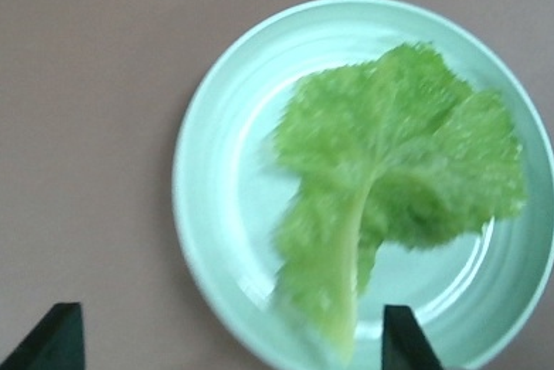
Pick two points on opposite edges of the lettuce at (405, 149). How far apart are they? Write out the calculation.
True size ≈ 13.9 cm
Edge pixels: (281, 256), (473, 91)
Size in pixels = √((473 − 281)² + (256 − 91)²) = 253 px
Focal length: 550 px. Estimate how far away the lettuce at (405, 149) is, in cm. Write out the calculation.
Distance from the camera = focal length × true size ÷ size in pixels = 550 × 13.9 ÷ 253 = 30.2 cm
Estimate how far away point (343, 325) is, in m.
0.249
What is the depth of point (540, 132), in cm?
29.3
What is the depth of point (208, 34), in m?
0.306
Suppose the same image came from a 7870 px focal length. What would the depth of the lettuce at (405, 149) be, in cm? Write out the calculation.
Distance from the camera = focal length × true size ÷ size in pixels = 7870 × 13.9 ÷ 253 = 432.4 cm
